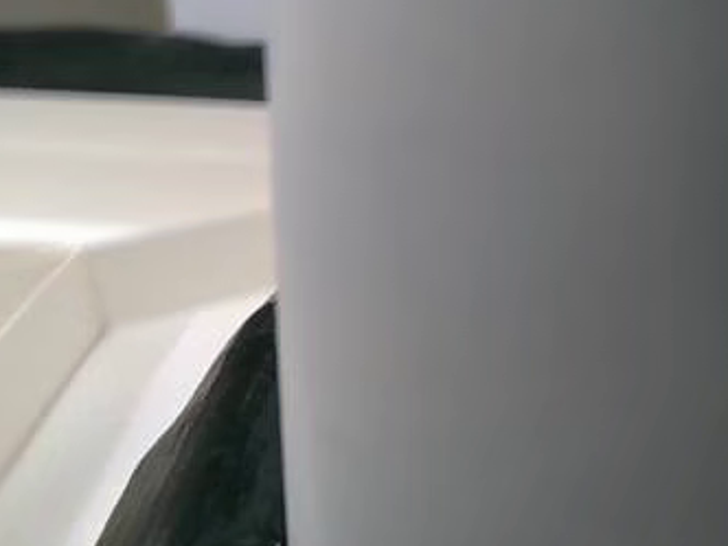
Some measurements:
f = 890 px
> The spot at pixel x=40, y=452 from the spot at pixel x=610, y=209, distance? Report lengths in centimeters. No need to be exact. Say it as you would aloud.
Twenty-three centimetres
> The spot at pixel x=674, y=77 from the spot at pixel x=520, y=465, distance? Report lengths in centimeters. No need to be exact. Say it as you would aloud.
Three centimetres
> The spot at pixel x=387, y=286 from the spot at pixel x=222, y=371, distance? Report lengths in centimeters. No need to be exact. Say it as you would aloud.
Two centimetres
